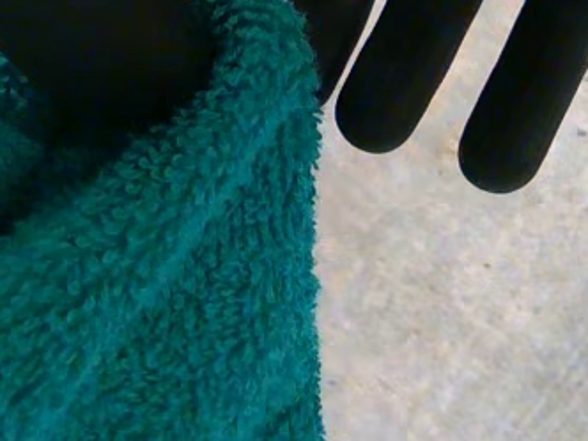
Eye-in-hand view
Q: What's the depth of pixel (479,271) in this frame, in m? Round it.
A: 0.76 m.
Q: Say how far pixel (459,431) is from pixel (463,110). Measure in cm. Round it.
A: 35 cm.
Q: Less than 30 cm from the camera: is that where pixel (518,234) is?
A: No.
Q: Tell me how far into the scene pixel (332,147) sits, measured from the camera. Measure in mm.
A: 905 mm.
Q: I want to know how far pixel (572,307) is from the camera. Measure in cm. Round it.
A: 70 cm.
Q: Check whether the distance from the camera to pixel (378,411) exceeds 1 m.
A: No.
